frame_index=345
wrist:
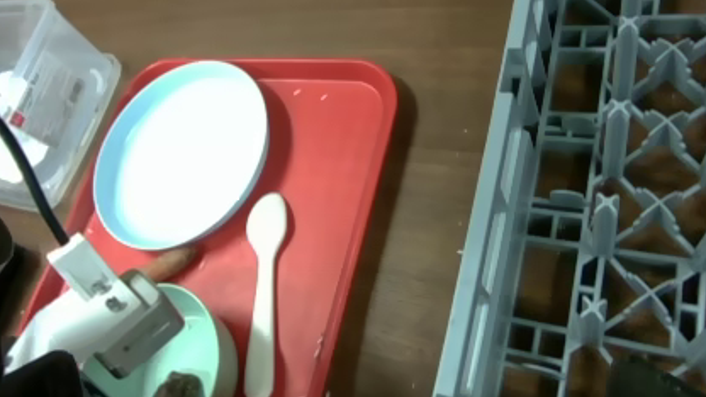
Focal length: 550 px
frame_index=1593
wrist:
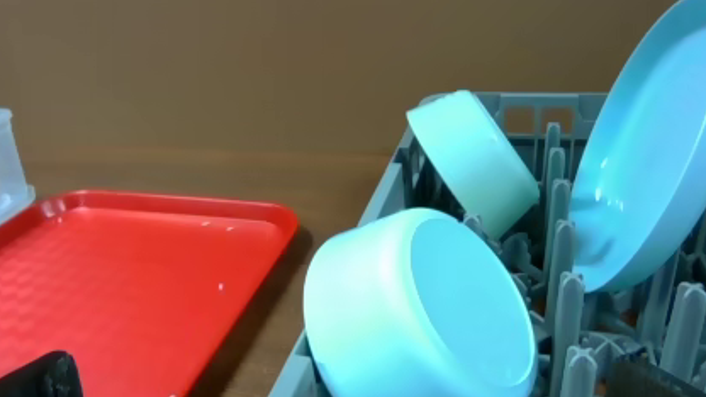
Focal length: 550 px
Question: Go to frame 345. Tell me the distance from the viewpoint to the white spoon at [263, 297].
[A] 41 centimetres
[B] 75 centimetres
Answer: [A] 41 centimetres

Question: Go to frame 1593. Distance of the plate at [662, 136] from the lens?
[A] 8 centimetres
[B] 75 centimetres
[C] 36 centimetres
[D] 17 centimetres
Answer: [C] 36 centimetres

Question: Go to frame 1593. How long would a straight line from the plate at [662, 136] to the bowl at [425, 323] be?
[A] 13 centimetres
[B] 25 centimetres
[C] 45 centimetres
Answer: [B] 25 centimetres

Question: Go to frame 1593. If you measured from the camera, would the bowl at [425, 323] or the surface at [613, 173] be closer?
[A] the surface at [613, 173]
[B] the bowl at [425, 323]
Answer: [B] the bowl at [425, 323]

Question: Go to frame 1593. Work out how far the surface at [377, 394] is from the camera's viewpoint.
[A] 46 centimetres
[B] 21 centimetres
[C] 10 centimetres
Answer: [B] 21 centimetres

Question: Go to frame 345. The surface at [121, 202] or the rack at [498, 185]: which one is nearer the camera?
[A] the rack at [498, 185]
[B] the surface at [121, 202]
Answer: [A] the rack at [498, 185]

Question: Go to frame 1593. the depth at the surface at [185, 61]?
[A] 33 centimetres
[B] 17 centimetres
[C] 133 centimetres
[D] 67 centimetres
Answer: [D] 67 centimetres

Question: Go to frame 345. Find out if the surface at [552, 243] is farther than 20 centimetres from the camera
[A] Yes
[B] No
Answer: [A] Yes

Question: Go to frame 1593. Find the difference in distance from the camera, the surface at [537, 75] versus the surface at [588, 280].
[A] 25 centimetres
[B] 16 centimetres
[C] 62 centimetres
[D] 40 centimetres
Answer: [A] 25 centimetres

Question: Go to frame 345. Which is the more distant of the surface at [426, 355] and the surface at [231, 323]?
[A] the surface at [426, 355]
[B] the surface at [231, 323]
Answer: [B] the surface at [231, 323]

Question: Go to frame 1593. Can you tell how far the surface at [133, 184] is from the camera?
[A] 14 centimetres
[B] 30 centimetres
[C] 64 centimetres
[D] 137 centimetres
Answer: [C] 64 centimetres

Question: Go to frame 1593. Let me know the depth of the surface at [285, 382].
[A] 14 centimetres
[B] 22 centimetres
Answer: [B] 22 centimetres

